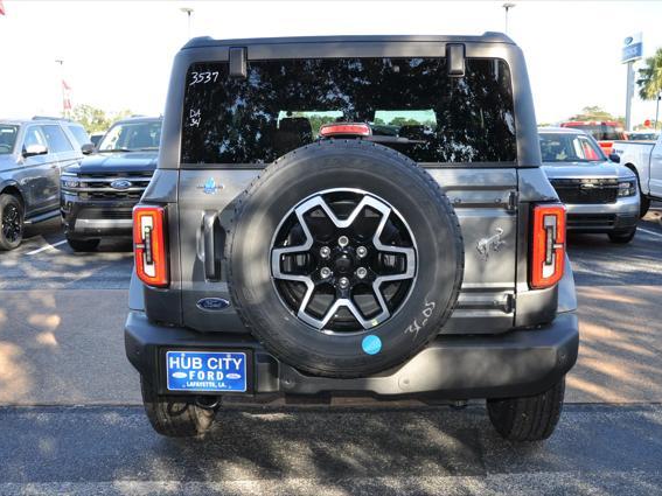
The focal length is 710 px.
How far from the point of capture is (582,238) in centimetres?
1077

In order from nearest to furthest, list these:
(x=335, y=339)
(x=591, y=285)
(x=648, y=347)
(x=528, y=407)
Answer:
(x=335, y=339) → (x=528, y=407) → (x=648, y=347) → (x=591, y=285)

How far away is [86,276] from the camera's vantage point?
8149mm

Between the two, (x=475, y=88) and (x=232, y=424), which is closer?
(x=475, y=88)

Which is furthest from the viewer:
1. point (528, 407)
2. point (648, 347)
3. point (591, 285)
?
point (591, 285)

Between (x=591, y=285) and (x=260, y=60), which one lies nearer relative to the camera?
(x=260, y=60)

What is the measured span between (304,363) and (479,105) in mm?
1387

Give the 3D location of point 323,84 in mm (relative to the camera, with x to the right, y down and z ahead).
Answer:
(-31, -733, 3197)

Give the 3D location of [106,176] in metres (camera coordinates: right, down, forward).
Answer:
(-2.79, -0.89, 8.88)

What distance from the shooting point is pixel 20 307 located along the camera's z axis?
6650mm

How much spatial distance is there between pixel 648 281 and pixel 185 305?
19.7 feet

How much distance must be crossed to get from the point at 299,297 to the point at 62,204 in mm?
7352

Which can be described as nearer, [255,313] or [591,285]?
[255,313]

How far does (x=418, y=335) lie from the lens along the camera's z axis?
2.69m

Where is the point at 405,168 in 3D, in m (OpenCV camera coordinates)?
(0.28, -0.30, 2.71)

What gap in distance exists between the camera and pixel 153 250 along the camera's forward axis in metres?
3.12

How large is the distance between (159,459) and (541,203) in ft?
7.27

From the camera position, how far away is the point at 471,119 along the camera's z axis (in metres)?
3.16

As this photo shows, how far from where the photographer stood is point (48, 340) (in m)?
5.64

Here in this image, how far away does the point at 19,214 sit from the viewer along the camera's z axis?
10127 millimetres

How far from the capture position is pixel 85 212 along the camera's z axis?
29.4 feet

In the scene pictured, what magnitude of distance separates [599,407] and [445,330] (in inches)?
66.5

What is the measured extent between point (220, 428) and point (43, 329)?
266 centimetres
